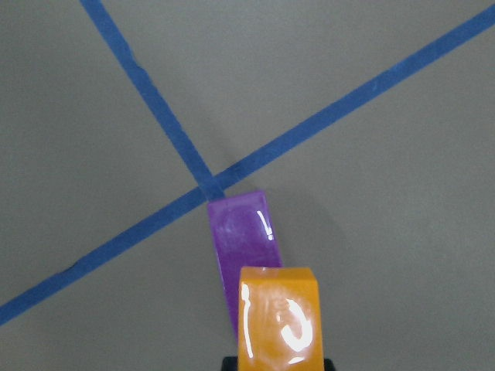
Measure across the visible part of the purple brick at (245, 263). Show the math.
Actual size ≈ 3.1 cm
Opposite edges: (219, 269), (280, 256)
Size in pixels = √((280 − 219)² + (269 − 256)²) = 62 px
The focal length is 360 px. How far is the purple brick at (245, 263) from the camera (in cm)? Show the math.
Depth = focal length × actual size / size in pixels = 360 × 3.1 / 62 = 18.0 cm
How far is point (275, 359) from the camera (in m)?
0.130
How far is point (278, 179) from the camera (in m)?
0.205
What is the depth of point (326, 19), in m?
0.200
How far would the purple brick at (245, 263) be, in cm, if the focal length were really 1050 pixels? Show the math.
Depth = focal length × actual size / size in pixels = 1050 × 3.1 / 62 = 52.5 cm
